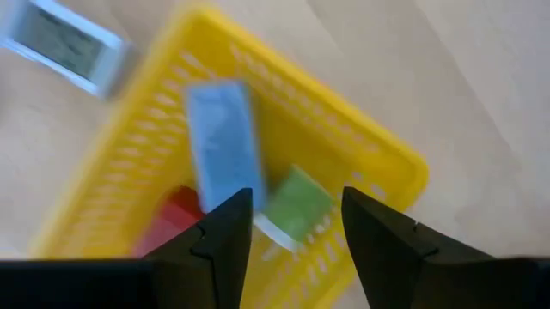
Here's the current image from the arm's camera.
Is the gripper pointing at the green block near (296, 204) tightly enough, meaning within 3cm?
Yes

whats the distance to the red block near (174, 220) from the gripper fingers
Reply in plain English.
It's 6.4cm.

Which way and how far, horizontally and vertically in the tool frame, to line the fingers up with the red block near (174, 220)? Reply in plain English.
It's 5.8cm to the left and 2.1cm down in the gripper's frame.

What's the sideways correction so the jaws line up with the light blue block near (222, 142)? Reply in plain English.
Best guess: 3.2cm to the left.

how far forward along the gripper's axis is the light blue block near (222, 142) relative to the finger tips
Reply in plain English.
That'd be 1.2cm.

